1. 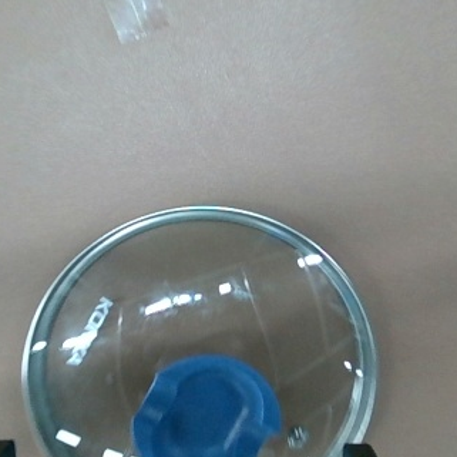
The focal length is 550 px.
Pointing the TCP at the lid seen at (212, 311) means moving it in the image up.
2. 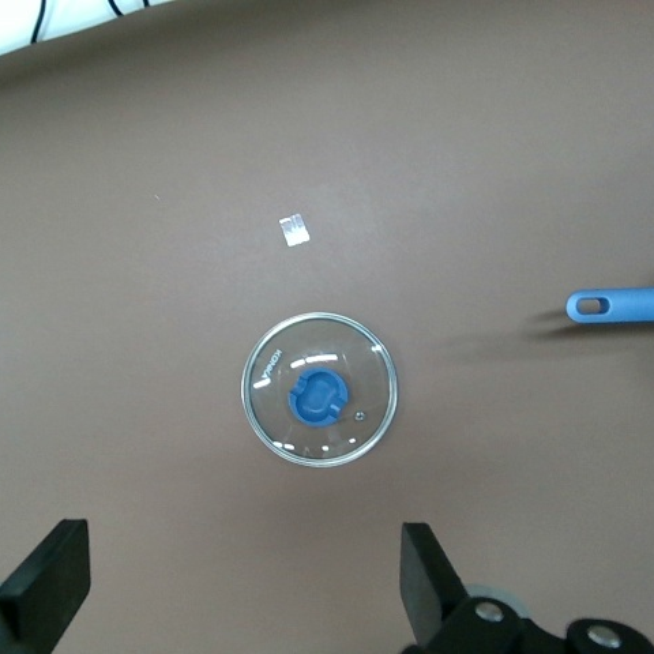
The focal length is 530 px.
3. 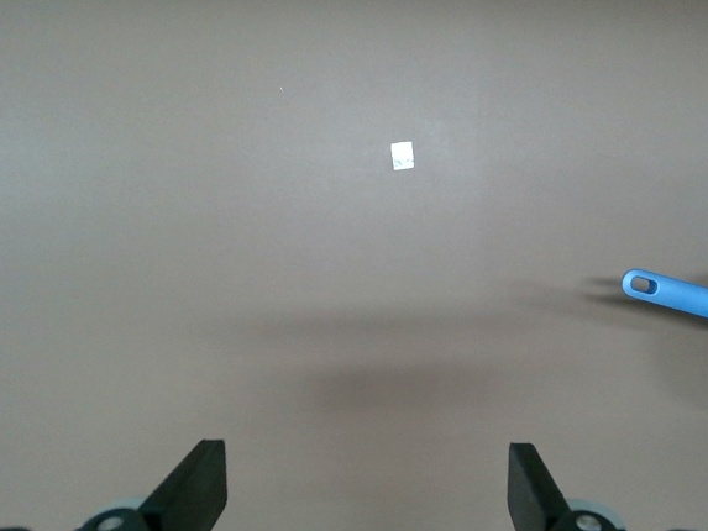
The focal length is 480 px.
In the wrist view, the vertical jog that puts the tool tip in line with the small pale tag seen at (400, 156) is 162 millimetres up.
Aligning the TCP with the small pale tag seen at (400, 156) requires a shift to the right.
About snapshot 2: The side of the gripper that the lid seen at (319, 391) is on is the right.
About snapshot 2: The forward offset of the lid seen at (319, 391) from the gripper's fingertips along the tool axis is 389 millimetres.
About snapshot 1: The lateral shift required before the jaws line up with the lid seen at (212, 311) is 8 millimetres right.
